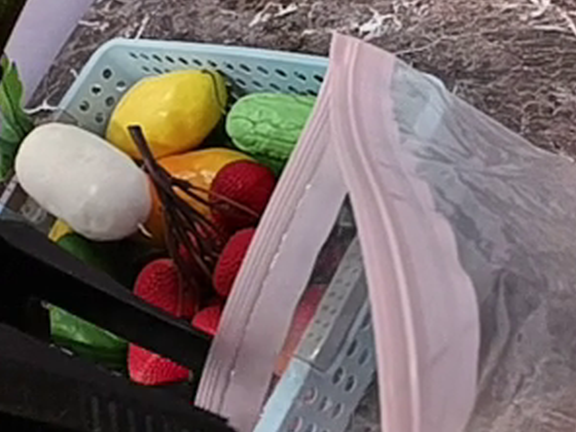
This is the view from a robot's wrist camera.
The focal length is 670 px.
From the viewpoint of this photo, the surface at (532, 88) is 37.4 cm away.
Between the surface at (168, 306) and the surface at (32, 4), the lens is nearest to the surface at (168, 306).
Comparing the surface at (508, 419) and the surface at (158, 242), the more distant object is the surface at (158, 242).
